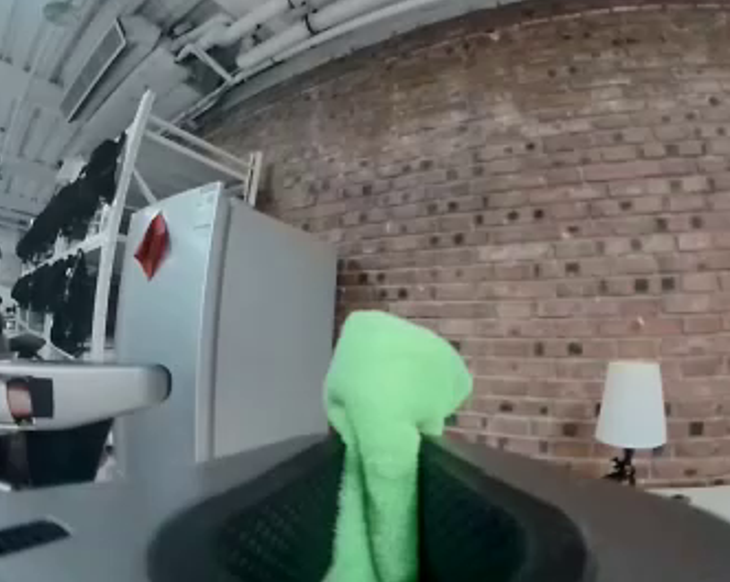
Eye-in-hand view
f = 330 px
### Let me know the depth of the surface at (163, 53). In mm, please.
~1490 millimetres

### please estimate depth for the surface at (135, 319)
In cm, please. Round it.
~89 centimetres

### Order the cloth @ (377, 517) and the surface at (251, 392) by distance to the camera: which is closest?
the cloth @ (377, 517)

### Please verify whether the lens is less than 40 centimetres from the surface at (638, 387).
no

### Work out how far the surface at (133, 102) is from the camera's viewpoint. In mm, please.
~1813 millimetres

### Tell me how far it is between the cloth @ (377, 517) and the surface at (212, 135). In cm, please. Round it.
~240 centimetres

